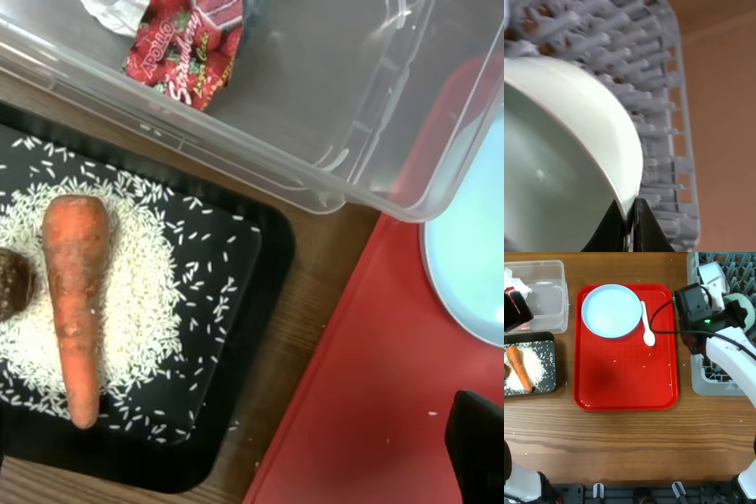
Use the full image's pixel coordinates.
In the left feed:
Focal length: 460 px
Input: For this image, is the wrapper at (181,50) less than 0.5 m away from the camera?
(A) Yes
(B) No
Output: A
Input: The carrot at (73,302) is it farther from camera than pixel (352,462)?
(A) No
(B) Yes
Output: A
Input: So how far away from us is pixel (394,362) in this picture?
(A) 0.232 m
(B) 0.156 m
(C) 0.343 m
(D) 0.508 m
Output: C
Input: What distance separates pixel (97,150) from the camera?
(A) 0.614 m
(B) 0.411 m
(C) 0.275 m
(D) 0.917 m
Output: C
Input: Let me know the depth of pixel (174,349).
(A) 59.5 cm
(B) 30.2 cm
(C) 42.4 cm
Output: B
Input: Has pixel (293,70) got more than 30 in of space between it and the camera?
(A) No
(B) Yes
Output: A
